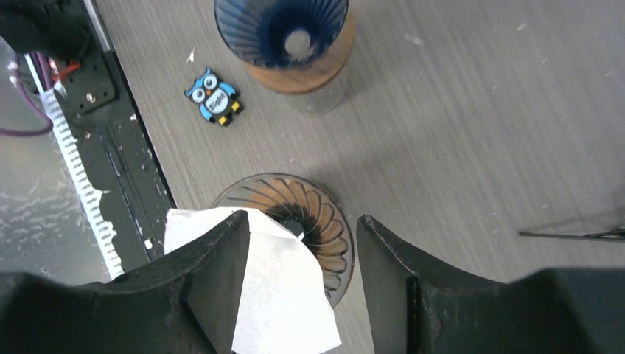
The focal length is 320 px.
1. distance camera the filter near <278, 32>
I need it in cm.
Approx. 28.1 cm.
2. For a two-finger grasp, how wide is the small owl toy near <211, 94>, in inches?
Approx. 2.6 in.
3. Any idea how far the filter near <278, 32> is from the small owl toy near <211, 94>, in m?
Approx. 0.164 m.
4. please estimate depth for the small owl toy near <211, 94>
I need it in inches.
Approx. 16.2 in.
